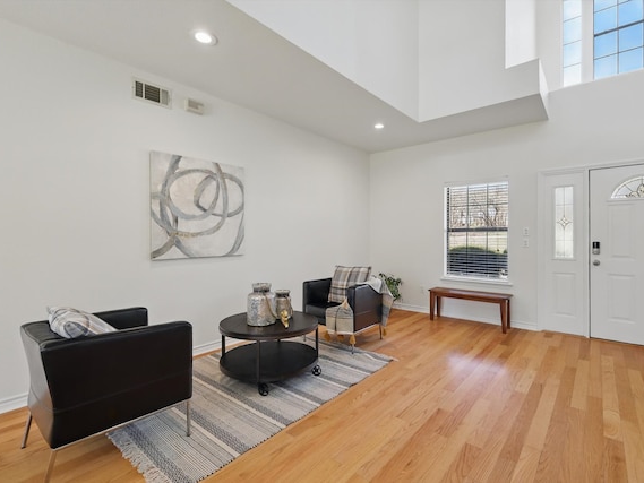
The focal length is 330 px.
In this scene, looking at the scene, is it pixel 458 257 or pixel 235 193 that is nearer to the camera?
pixel 235 193

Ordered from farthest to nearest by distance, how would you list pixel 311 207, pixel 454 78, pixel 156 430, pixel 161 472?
1. pixel 311 207
2. pixel 454 78
3. pixel 156 430
4. pixel 161 472

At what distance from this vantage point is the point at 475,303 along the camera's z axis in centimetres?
479

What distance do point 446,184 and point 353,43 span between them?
2.69 meters

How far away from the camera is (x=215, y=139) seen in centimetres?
368

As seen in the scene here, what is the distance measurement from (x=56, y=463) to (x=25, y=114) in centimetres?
242

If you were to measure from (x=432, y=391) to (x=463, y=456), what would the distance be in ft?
2.54

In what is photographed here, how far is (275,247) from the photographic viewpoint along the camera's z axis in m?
4.35

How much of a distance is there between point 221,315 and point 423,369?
2264mm

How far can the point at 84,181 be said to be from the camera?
9.12 ft

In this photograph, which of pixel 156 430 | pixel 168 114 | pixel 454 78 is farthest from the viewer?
pixel 454 78

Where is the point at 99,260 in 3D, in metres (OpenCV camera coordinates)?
(-1.92, 0.17, 2.85)

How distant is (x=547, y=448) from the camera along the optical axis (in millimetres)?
1917

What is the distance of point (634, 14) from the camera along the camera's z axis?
4.03m

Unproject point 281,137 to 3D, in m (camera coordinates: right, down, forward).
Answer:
(-0.55, -1.41, 4.41)

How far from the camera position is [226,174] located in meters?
3.75

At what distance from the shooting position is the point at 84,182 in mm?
2778

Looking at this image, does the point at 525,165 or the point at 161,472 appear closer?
the point at 161,472

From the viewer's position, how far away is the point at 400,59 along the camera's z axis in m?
4.00

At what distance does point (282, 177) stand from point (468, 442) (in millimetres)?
3542

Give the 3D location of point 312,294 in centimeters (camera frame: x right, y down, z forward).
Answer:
(-11, 66, 407)

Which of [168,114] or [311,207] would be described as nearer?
[168,114]

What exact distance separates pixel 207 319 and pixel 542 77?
474 centimetres
